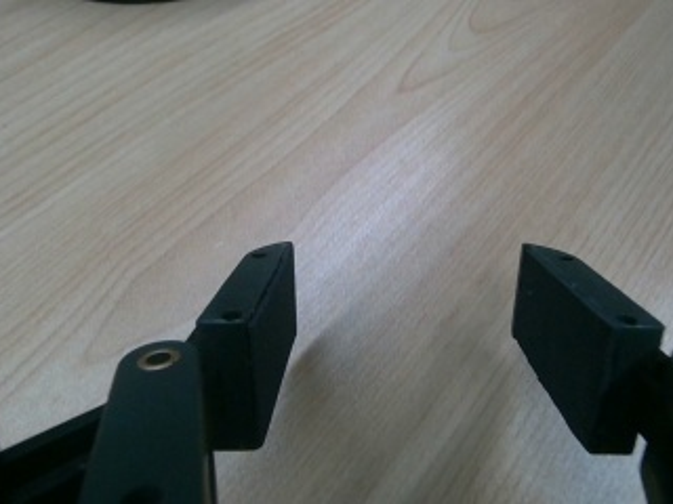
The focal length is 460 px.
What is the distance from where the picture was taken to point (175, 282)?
0.126 meters

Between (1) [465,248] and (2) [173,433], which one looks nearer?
(2) [173,433]

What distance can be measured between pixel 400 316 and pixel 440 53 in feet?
0.357

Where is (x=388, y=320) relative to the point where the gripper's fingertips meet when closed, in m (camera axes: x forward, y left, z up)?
(0.004, 0.003, -0.010)

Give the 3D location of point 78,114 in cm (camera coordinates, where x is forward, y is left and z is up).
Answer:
(16.3, 8.9, 4.8)

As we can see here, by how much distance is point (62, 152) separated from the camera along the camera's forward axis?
6.05 inches

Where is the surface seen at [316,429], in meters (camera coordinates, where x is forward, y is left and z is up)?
(0.104, 0.004, -0.041)

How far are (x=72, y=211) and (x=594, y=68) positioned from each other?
0.184 metres

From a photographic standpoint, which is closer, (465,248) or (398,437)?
(398,437)

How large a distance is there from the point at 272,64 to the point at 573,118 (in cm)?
11.0

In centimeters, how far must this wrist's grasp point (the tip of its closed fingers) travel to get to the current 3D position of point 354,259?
1.9

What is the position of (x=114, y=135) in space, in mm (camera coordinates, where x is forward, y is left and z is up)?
(156, 74, 39)

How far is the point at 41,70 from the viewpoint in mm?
176

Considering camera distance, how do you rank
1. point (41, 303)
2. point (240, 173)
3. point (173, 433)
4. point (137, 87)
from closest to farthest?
point (173, 433), point (41, 303), point (240, 173), point (137, 87)

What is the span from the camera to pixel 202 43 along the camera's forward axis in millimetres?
180

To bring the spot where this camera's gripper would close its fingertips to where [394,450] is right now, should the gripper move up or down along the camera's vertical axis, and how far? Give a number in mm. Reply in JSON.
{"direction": "down", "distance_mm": 37}

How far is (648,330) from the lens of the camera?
6.4 centimetres

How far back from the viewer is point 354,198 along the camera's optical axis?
13.8cm

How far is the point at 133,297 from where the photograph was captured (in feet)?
0.408

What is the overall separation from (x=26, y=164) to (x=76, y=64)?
0.050m

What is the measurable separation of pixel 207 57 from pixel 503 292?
0.138 meters

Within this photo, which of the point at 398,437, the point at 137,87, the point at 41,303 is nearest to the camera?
the point at 398,437

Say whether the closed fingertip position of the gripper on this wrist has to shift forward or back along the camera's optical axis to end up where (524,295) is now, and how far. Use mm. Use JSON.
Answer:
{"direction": "back", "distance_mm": 22}

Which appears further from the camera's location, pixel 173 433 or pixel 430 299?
pixel 430 299

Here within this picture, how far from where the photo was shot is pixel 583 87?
0.519ft

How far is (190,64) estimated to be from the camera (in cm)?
17.4

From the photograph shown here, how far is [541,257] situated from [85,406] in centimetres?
10.8
